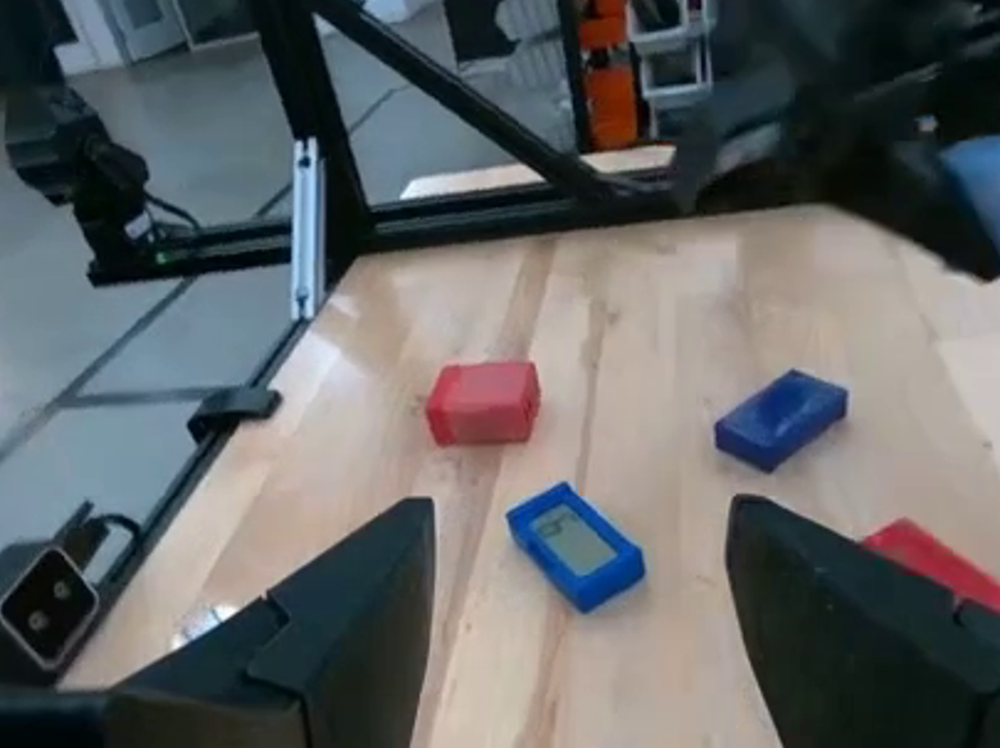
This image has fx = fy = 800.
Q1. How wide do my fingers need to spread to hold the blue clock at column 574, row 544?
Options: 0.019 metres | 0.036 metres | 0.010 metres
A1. 0.036 metres

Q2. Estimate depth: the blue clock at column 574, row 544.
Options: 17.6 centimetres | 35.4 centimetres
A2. 35.4 centimetres

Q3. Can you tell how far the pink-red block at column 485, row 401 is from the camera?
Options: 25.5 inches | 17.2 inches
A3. 17.2 inches

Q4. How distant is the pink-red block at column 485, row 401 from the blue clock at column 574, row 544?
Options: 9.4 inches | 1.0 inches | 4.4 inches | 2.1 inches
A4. 4.4 inches

